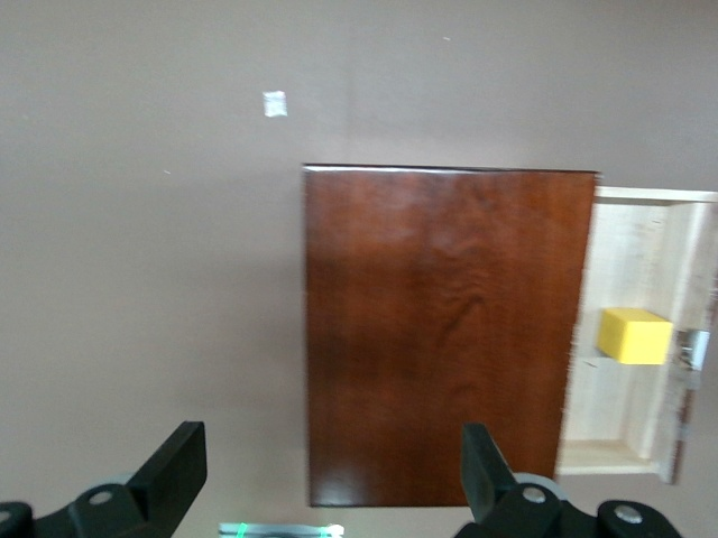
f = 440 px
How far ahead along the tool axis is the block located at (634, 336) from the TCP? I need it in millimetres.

290 mm

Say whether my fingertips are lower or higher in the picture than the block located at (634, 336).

lower

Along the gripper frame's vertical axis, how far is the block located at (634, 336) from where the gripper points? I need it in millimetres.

down by 30 mm

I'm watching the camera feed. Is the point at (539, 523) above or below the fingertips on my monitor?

below

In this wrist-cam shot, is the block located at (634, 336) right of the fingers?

yes

